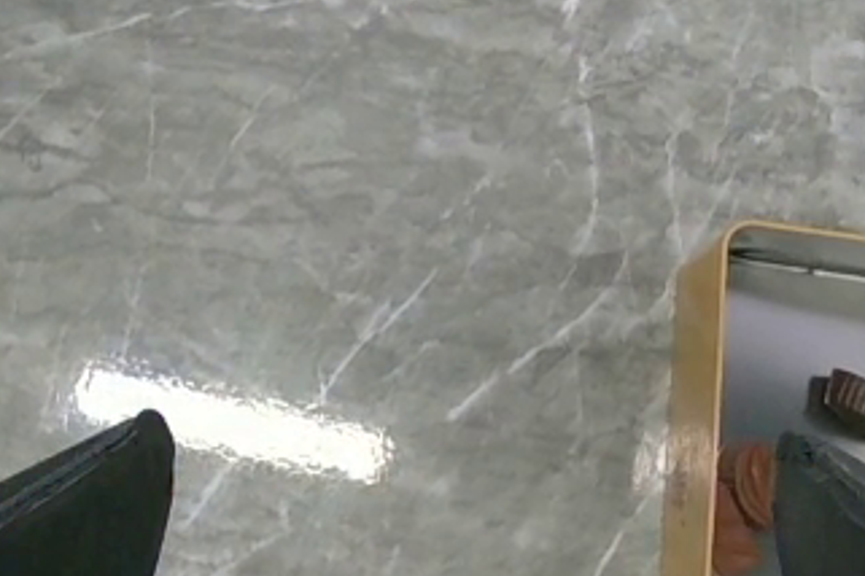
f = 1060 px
In the pointing direction, the distance still to close between the jaws and the tin located at (x=704, y=480) is 0.116 meters.
The side-to-side move that centers the gripper on the tin located at (x=704, y=480) is 0.073 meters right.
